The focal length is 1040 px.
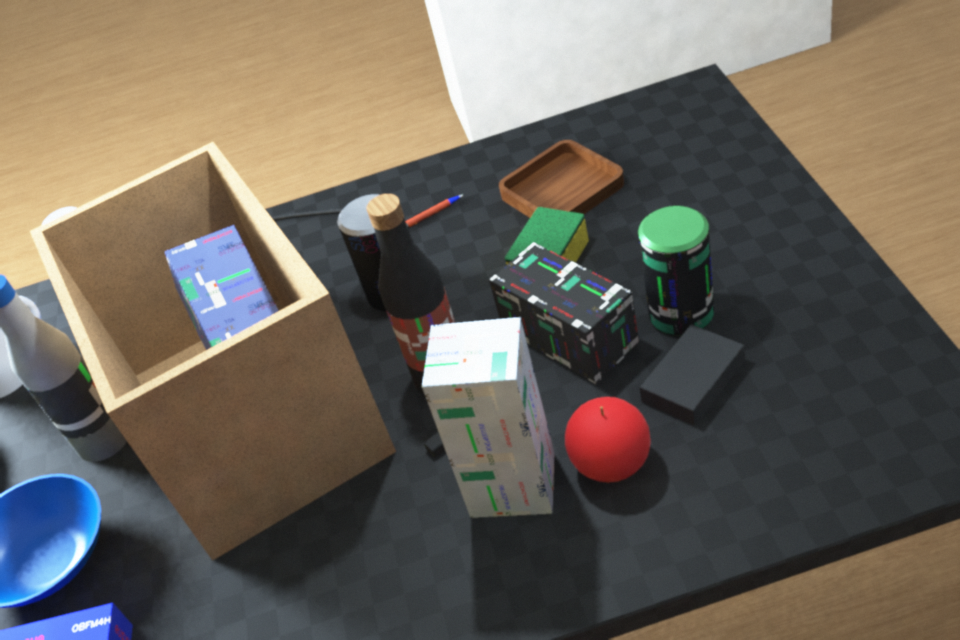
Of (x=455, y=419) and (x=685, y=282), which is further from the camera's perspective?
(x=685, y=282)

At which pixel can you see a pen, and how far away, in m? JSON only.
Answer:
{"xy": [431, 211], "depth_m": 1.272}

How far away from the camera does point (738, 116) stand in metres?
1.29

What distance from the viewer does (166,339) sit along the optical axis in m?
1.17

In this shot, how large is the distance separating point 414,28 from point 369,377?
207.1 centimetres

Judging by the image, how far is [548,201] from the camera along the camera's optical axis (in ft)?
4.09

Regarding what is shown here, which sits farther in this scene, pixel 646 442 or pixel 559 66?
pixel 559 66

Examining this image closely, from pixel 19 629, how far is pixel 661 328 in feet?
2.17

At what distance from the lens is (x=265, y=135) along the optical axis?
8.986 feet

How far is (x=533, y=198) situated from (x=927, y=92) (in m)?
1.45

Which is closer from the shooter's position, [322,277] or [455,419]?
[455,419]

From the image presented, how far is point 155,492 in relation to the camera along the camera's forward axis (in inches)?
41.52

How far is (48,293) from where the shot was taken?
1325 mm

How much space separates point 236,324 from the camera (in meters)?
0.98

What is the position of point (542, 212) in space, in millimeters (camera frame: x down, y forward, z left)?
(-121, 1175, -70)

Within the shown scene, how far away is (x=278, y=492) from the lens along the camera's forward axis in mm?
976

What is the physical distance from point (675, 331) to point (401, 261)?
0.29 m

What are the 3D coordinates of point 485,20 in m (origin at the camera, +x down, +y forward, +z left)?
(-0.645, 2.251, -0.012)
